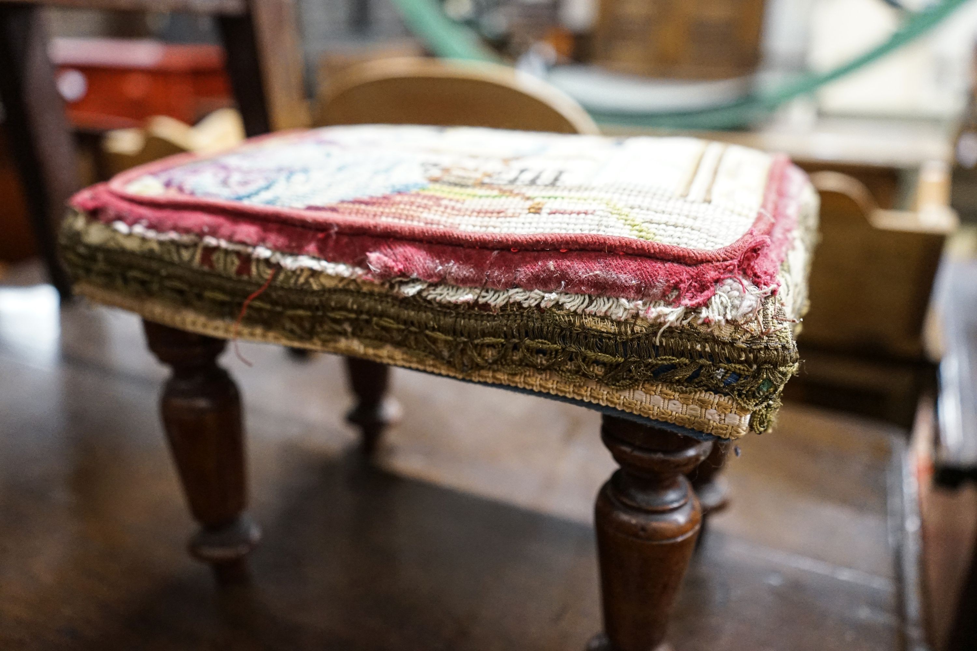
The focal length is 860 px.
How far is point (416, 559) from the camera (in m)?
0.57
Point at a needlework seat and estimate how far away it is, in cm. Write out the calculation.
Pixel: (478, 260)
Edge pixels: (67, 225), (800, 289)
Apparent span = √((800 − 67)² + (289 − 225)²) = 736 px
Actual span ≈ 33.1 cm
Distance = focal length × actual span / apparent span = 860 × 33.1 / 736 = 38.7 cm
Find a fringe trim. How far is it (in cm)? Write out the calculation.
Pixel: (620, 310)
Edge pixels: (83, 227), (757, 319)
Apparent span = √((757 − 83)² + (319 − 227)²) = 680 px
Actual span ≈ 27.0 cm
Distance = focal length × actual span / apparent span = 860 × 27.0 / 680 = 34.1 cm
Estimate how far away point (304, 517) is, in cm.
61.7
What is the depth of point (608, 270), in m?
0.34
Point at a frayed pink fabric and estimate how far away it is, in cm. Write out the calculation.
Pixel: (469, 249)
Edge pixels: (70, 202), (780, 261)
Apparent span = √((780 − 70)² + (261 − 202)²) = 712 px
Actual span ≈ 30.6 cm
Distance = focal length × actual span / apparent span = 860 × 30.6 / 712 = 37.0 cm
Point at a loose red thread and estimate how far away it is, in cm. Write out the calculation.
Pixel: (244, 312)
Edge pixels: (234, 353), (273, 269)
Apparent span = √((273 − 234)² + (353 − 269)²) = 93 px
Actual span ≈ 4.6 cm
Distance = focal length × actual span / apparent span = 860 × 4.6 / 93 = 42.5 cm
